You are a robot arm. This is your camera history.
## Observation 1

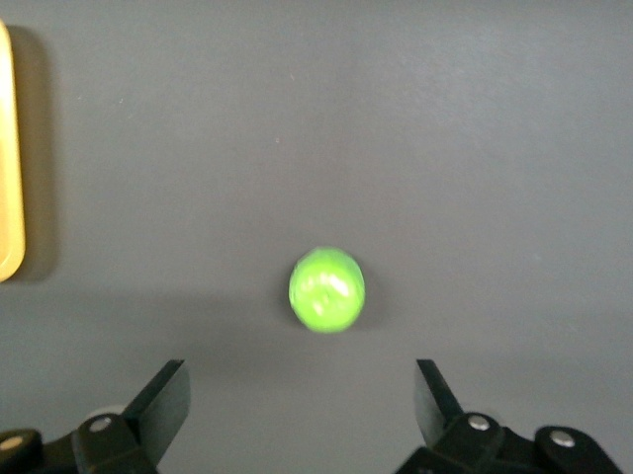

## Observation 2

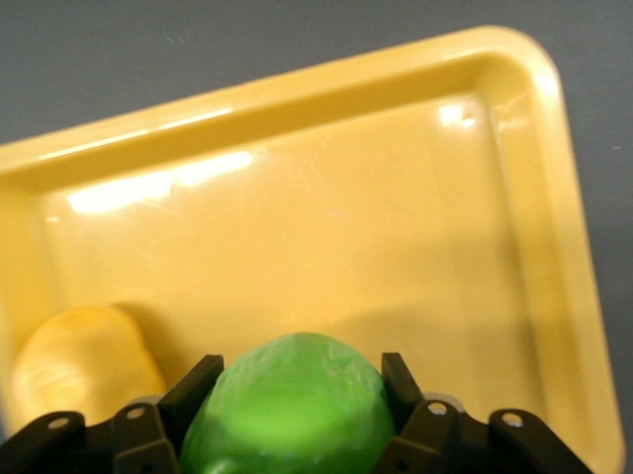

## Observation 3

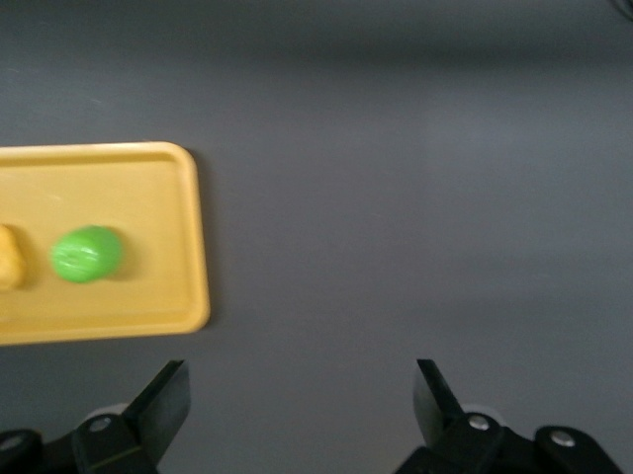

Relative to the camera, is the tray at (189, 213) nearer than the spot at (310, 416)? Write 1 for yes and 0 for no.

1

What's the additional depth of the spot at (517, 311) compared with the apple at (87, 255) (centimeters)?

Roughly 14.2 cm.

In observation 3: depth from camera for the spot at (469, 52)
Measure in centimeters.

Roughly 53.6 cm.

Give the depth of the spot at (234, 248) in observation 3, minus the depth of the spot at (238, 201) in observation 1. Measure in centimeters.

16.2 cm.

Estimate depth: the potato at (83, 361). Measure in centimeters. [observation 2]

Roughly 19.6 cm.

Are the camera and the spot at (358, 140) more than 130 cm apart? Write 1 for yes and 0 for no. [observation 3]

0

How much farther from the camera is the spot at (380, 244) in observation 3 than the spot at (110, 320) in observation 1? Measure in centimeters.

16.1 cm.

